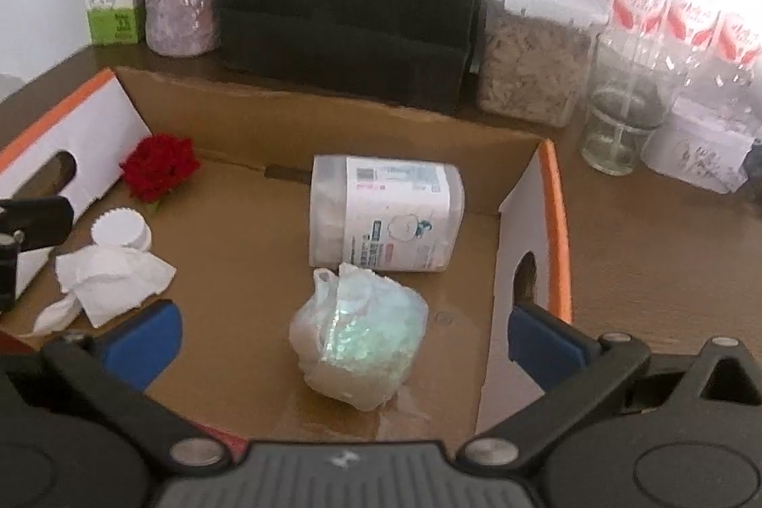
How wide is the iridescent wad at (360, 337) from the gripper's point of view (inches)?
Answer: 2.2 inches
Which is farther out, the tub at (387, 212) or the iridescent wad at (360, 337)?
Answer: the tub
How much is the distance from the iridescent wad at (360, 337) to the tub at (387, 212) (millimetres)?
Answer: 80 millimetres
